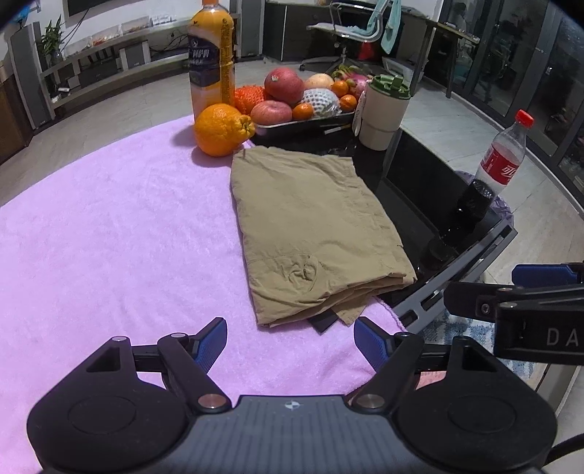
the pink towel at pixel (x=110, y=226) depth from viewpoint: 14.2 inches
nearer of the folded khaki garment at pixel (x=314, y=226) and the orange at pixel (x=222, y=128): The folded khaki garment
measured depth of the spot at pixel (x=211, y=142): 16.9 inches
